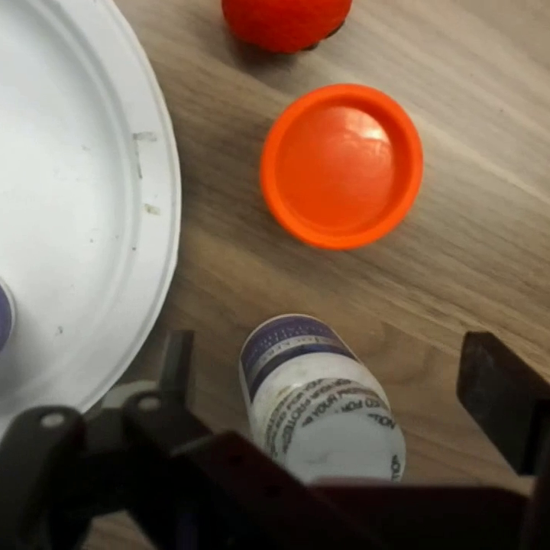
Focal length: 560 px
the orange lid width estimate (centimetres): 5.1
